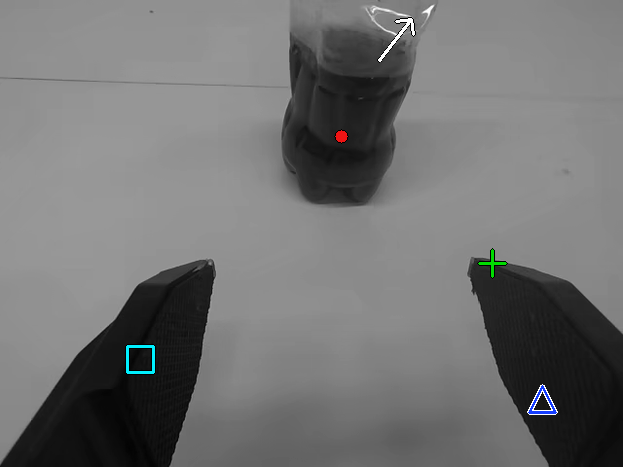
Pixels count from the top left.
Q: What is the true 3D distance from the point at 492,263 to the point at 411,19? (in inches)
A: Around 4.2 inches.
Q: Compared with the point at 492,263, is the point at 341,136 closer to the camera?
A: No.
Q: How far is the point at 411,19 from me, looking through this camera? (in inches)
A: Around 5.7 inches.
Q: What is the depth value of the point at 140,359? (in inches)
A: Around 2.4 inches.
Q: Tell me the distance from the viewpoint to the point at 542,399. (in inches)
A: Around 2.9 inches.
